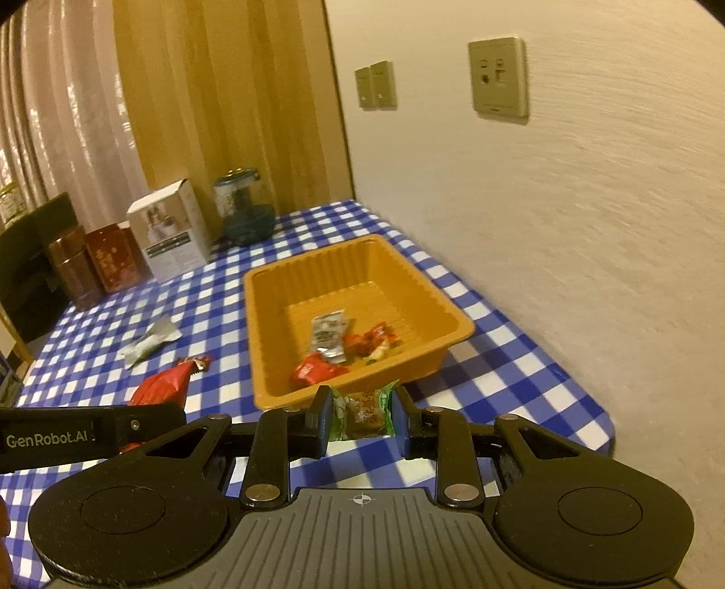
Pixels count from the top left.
The spot at <326, 505> lies at roughly 2.1 in from the camera.
The spot at <320, 433> lies at roughly 3.7 in from the camera.
The spot at <450, 42> lies at roughly 11.8 in from the camera.
The spot at <554, 461> lies at roughly 2.4 in from the camera.
The spot at <457, 286> lies at roughly 18.9 in from the camera.
The spot at <368, 283> lies at roughly 20.5 in from the camera.
Measured from the camera, the spot at <465, 113> is 13.5 in away.
The vector from the spot at <326, 505> to the spot at <457, 286> has a length of 17.9 in.
